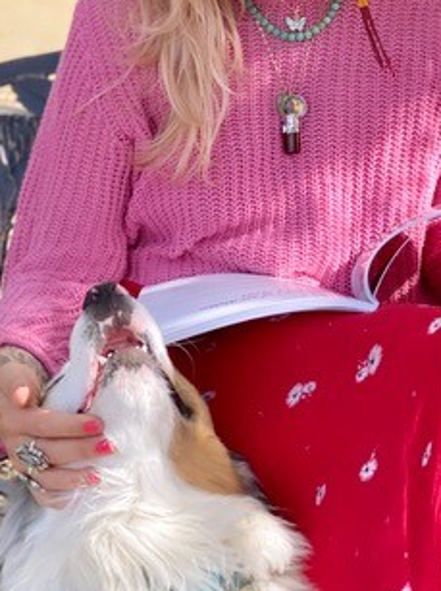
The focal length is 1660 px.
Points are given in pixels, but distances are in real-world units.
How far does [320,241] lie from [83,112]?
42 centimetres

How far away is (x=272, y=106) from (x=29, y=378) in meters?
0.58

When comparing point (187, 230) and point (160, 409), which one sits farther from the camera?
point (187, 230)

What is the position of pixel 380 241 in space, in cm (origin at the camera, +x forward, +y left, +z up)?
(249, -24, 8)

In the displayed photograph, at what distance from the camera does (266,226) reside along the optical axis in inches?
100.0

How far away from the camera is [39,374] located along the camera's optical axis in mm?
2350

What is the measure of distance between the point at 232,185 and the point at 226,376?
0.31 metres

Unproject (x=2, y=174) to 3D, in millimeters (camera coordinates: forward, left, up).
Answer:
(3396, 442, 247)

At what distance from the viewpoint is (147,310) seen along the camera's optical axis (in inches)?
89.0

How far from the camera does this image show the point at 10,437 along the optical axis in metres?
2.26

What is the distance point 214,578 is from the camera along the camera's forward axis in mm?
2130

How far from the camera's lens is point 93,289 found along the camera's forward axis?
7.08ft

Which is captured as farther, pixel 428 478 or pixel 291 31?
pixel 291 31

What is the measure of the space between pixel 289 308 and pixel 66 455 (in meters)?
0.40

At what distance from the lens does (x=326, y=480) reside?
2230 millimetres

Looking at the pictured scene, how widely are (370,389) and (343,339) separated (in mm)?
105

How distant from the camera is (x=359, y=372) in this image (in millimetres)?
2254

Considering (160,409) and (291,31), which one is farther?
(291,31)

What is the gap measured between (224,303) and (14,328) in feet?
0.99

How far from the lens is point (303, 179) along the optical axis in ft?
8.33

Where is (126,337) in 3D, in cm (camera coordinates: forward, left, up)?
(213, 12, -5)
